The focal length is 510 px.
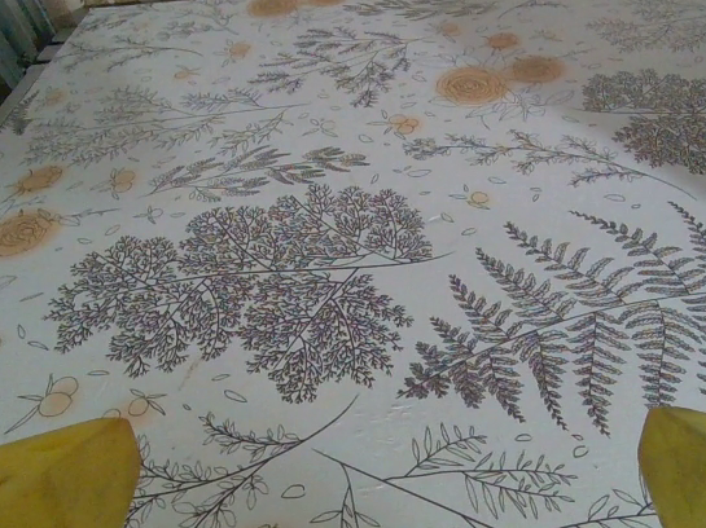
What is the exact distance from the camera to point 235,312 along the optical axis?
198 millimetres

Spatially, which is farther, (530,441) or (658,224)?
(658,224)

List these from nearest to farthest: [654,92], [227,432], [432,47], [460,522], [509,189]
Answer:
[460,522]
[227,432]
[509,189]
[654,92]
[432,47]

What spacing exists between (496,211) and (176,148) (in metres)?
0.170

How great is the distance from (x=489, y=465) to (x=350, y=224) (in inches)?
4.46

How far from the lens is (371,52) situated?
318mm

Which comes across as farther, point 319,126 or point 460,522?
point 319,126

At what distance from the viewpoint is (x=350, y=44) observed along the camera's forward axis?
1.072ft

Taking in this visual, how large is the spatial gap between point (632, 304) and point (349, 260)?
110 millimetres

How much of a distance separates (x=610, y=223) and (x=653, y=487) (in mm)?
142

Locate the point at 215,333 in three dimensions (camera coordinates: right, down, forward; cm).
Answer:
(-5.1, 2.6, 19.3)

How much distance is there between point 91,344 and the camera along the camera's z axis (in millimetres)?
195

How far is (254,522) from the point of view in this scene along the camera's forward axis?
149mm

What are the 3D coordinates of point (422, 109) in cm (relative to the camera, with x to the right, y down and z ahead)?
(3.8, -8.5, 27.2)

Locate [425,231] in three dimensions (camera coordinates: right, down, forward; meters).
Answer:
(0.031, -0.014, 0.215)

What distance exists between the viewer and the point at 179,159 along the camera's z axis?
10.39 inches

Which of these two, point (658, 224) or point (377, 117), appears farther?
point (377, 117)

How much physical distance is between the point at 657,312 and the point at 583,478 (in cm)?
7.0

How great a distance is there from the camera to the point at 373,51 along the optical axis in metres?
0.319

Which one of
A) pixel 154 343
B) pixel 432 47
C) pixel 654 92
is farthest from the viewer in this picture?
pixel 432 47

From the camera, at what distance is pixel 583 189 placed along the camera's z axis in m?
0.221

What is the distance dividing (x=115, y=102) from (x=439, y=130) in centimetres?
19.6

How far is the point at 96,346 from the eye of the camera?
0.638 ft
